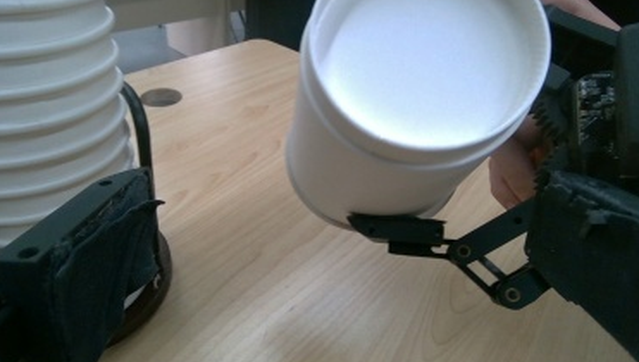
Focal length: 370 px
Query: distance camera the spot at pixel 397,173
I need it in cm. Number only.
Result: 11.0
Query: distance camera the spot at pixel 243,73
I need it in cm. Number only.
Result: 52.2
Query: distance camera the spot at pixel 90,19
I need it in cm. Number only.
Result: 13.5
